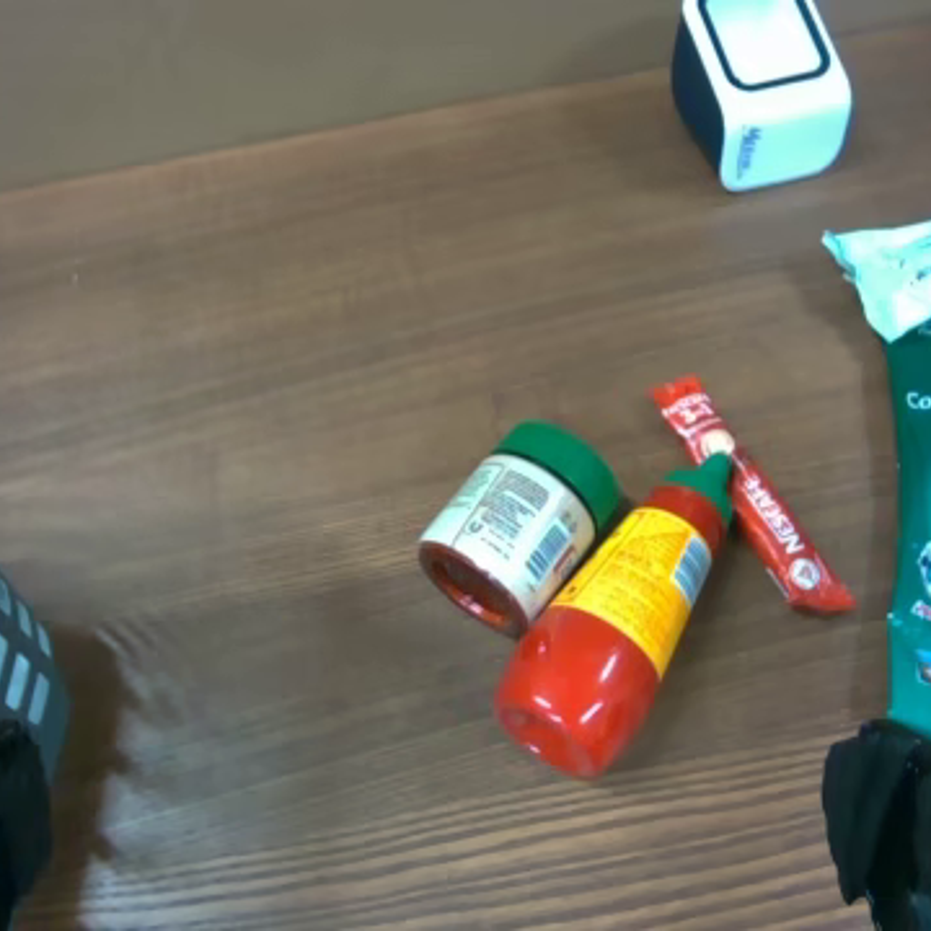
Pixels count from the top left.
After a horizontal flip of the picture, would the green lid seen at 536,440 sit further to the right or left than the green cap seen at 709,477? right
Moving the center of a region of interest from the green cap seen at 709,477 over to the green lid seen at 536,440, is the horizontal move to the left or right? left
